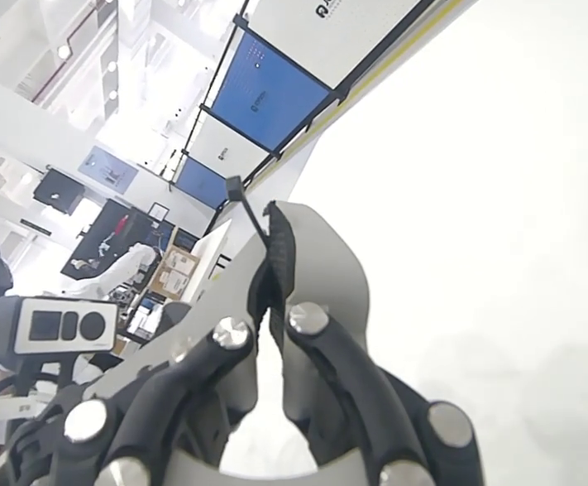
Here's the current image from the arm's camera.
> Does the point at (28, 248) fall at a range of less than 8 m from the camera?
Yes.
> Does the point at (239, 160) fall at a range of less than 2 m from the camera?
No.
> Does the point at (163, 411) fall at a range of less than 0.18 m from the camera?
Yes.
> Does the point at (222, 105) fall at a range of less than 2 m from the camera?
No.
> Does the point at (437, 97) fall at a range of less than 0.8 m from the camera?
Yes.
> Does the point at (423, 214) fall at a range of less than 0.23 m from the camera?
No.
